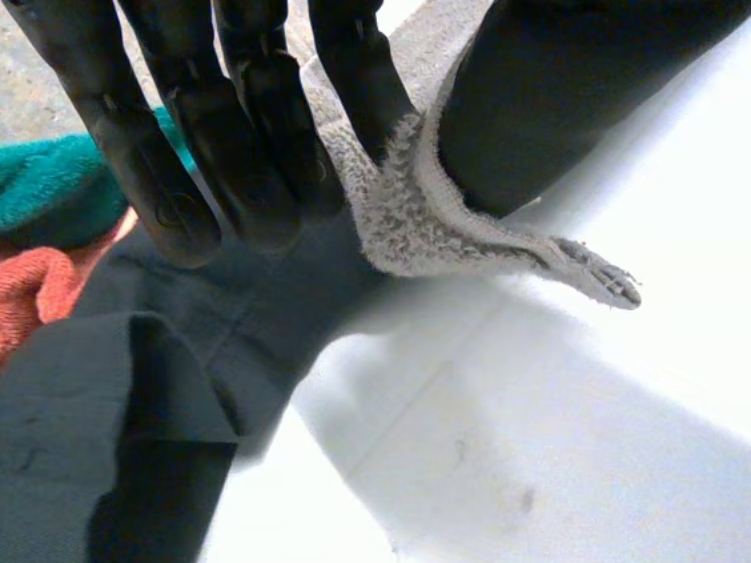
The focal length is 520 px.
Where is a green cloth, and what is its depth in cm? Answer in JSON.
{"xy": [48, 190], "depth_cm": 26.8}
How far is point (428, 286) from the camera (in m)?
0.205
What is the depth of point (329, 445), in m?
0.183
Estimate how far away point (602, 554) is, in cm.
12.1
